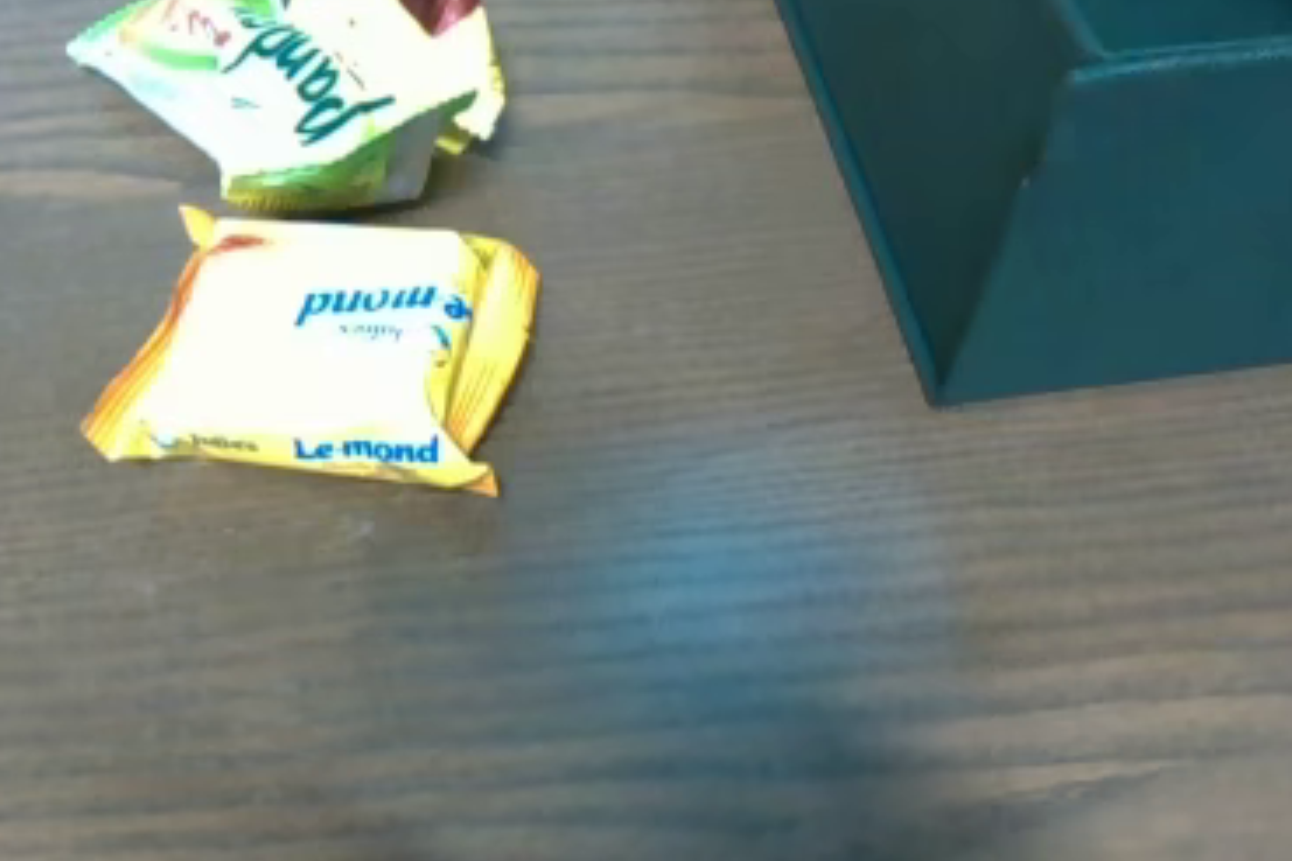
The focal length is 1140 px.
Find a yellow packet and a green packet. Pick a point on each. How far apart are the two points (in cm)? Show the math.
Yellow packet: at (327, 355), depth ≈ 21.7 cm
Green packet: at (313, 117), depth ≈ 23.6 cm
Difference in the image plane ≈ 5.4 cm
Depth difference = 23.6 − 21.7 = 1.9 cm
Total distance = √(difference in the image plane² + depth difference²) = √(5.4² + 1.9²) = 5.7 cm
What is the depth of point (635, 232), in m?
0.27
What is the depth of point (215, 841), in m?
0.19
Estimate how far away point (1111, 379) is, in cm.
23.4
